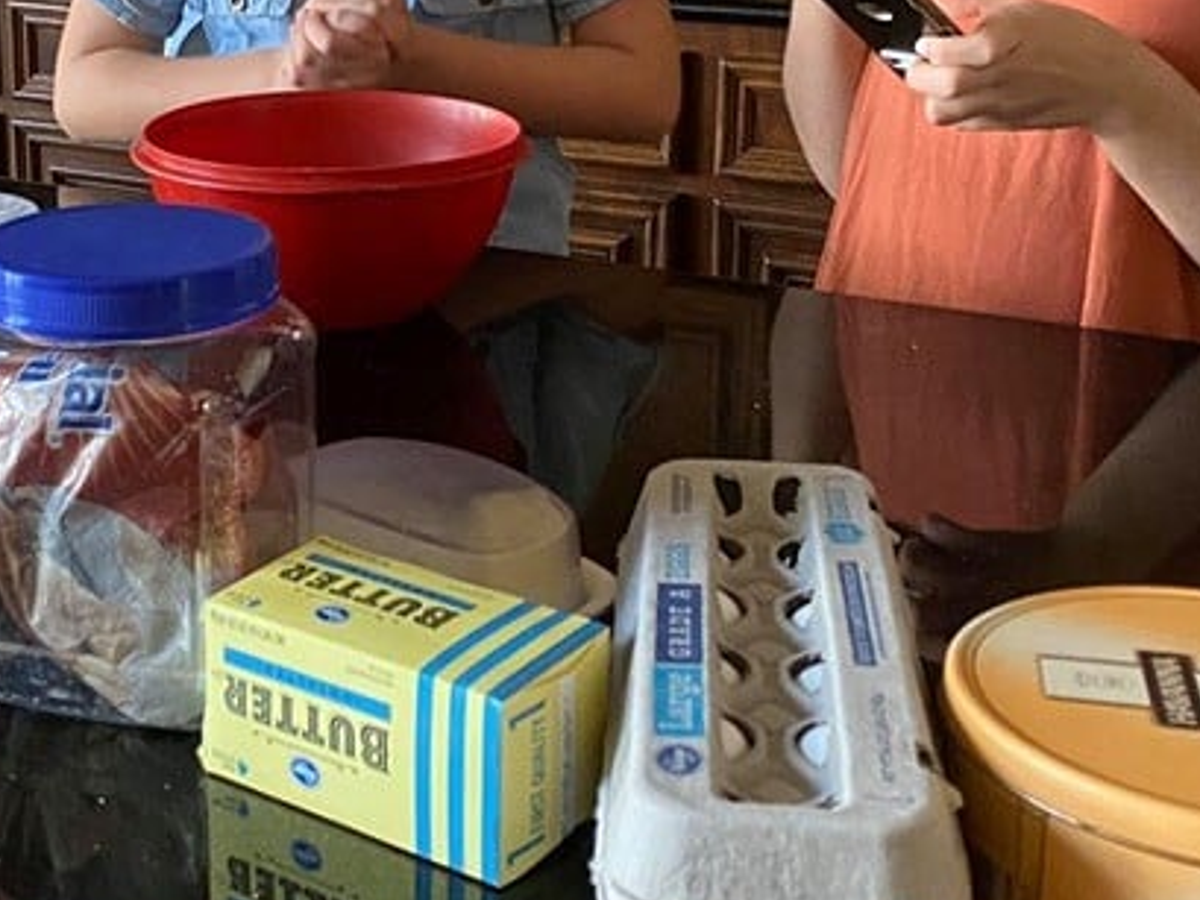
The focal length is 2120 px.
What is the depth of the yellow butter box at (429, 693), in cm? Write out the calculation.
Edges: (201, 651), (602, 768)
Real size ≈ 13.5 cm
Size in the image = √((602 - 201)² + (768 - 651)²) = 418 px
Depth = focal length × real size / size in the image = 2120 × 13.5 / 418 = 68.5 cm
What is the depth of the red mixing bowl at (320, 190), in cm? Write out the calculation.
Edges: (133, 150), (527, 150)
Real size ≈ 21.2 cm
Size in the image = 527 - 133 = 394 px
Depth = focal length × real size / size in the image = 2120 × 21.2 / 394 = 114.1 cm
